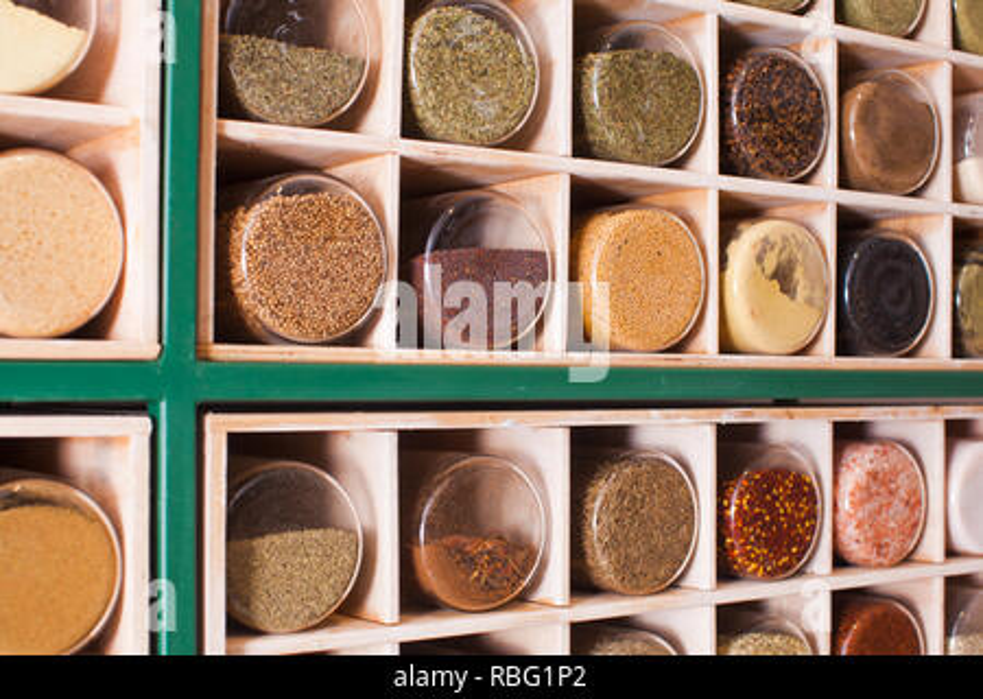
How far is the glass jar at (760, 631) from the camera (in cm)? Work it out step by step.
Opposite edges: (716, 640), (812, 640)
Real size ≈ 4.6 cm
Apparent size = 812 - 716 = 96 px
Focal length ≈ 1610 px
Distance from the camera = focal length · real size / apparent size = 1610 · 4.6 / 96 = 77.1 cm
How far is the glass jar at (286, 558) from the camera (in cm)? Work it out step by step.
Opposite edges: (291, 460), (291, 633)
Real size ≈ 6.8 cm
Apparent size = 633 - 460 = 173 px
Distance from the camera = focal length · real size / apparent size = 1610 · 6.8 / 173 = 63.3 cm
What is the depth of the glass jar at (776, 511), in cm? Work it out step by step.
Opposite edges: (770, 443), (770, 580)
Real size ≈ 6.6 cm
Apparent size = 580 - 443 = 137 px
Distance from the camera = focal length · real size / apparent size = 1610 · 6.6 / 137 = 77.6 cm
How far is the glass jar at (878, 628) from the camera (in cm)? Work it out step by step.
Opposite edges: (834, 629), (923, 629)
Real size ≈ 4.5 cm
Apparent size = 923 - 834 = 89 px
Distance from the camera = focal length · real size / apparent size = 1610 · 4.5 / 89 = 81.4 cm
